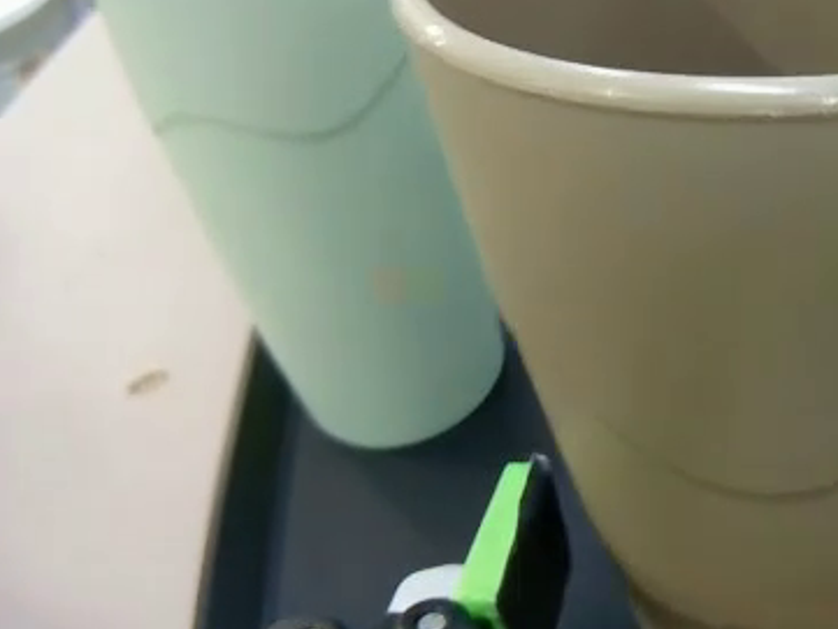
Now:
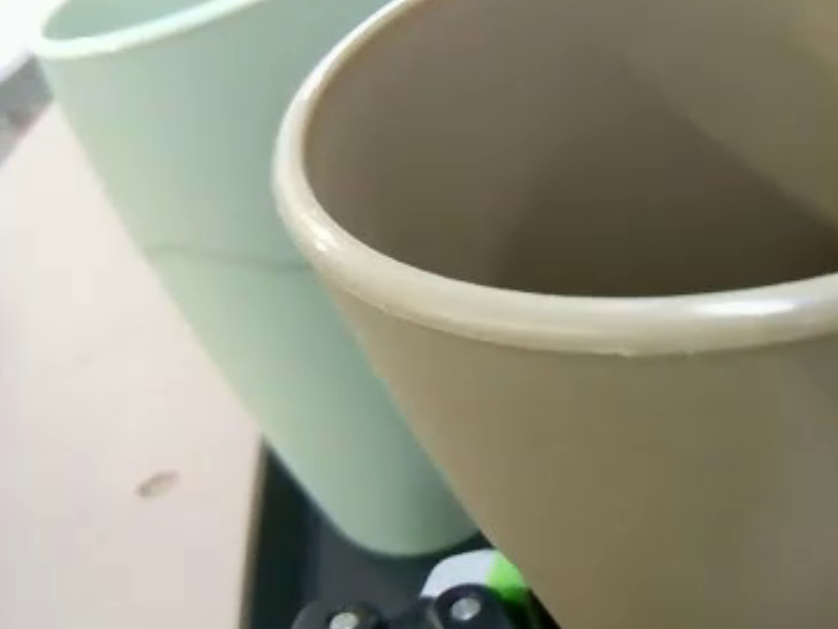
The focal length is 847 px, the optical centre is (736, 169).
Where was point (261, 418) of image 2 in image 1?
[254, 308]
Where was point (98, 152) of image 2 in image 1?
[129, 25]
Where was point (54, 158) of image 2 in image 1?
[70, 90]
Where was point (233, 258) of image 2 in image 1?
[243, 128]
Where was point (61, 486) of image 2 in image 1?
[60, 384]
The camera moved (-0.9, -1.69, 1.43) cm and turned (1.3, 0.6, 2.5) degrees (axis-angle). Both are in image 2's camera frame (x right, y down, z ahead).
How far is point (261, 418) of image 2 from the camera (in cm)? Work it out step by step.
Match in image 1: (254, 308)
Lens distortion: too large to triangulate
Estimated depth ≈ 17.2 cm
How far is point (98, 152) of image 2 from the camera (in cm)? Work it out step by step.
Match in image 1: (129, 25)
Lens distortion: too large to triangulate
Estimated depth ≈ 11.9 cm
